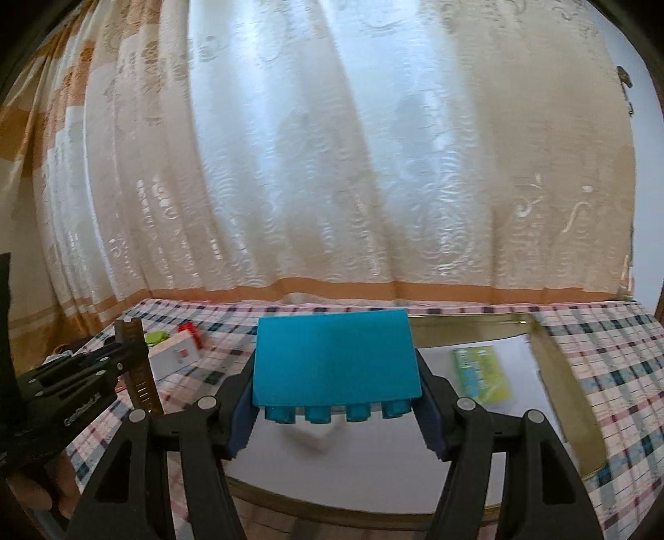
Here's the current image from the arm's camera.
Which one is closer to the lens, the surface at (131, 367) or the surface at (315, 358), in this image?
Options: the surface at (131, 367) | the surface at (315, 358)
the surface at (315, 358)

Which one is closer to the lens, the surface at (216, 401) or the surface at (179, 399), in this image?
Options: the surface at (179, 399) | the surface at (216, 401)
the surface at (216, 401)

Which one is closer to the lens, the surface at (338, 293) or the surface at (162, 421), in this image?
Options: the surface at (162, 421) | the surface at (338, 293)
the surface at (162, 421)

